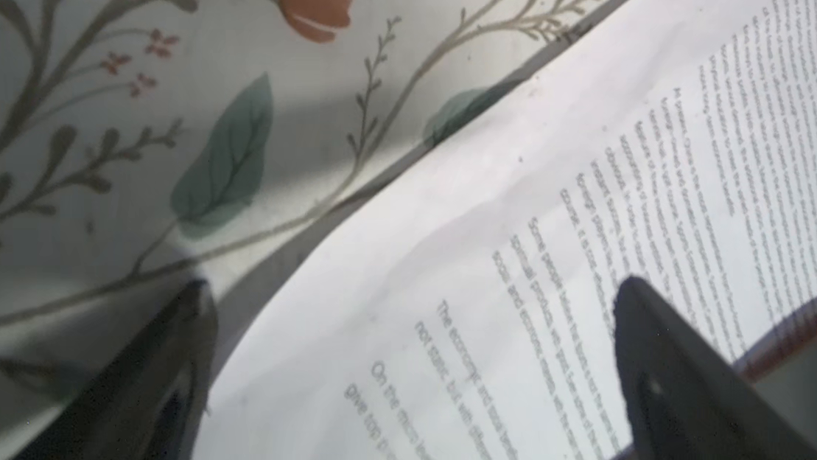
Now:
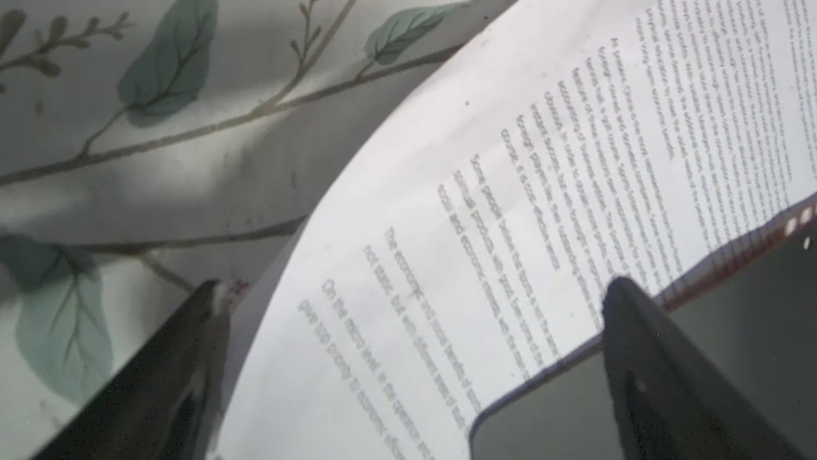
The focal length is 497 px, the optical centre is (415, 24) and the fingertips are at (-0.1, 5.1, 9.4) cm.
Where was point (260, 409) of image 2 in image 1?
out of view
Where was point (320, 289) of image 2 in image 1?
[368, 373]
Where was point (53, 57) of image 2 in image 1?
[104, 172]
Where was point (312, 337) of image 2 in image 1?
[362, 431]
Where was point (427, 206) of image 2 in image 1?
[483, 276]
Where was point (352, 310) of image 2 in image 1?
[404, 399]
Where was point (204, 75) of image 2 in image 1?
[258, 178]
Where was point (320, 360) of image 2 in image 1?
[371, 457]
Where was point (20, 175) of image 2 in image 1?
[70, 300]
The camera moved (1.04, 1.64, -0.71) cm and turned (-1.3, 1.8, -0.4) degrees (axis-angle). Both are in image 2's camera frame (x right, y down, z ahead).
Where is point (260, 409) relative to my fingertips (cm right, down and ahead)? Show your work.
In image 1: out of view, so can't triangulate
Estimated depth: about 12.0 cm
Right of the camera: about -3.8 cm
Down from the camera: about 8.7 cm
Offset = (right, down, depth) - fingertips = (-3.8, 8.7, 12.0) - (-0.1, 5.1, 9.4) = (-3.7, 3.6, 2.6) cm
Between the fingers? no
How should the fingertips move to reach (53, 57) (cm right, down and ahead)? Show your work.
In image 1: (104, 172)
Lens distortion: small
With the camera's turn undone = (104, 172) rotated by (1.3, -1.8, 0.4) degrees = (83, 160)
Disparity in y = 160 - 57 = 103 px
Pixels from centre = 160 - 24 = 136 px
Depth = (focal length * move down - pixels from centre * move ahead) / disparity = (497 * 1.64 - 136 * (-0.71)) / 103 = (815.08 - (-96.56)) / 103 = 911.64 / 103 = 8.9 cm
Right of the camera = (x - centre x) * depth / focal length = (53 - 415) * 8.9 / 497 = -6.5 cm
Down from the camera = (y - centre y) * depth / focal length = (57 - 24) * 8.9 / 497 = 0.6 cm
Offset = (right, down, depth) - fingertips = (-6.5, 0.6, 8.9) - (-0.1, 5.1, 9.4) = (-6.4, -4.5, -0.5) cm
Between the fingers? no
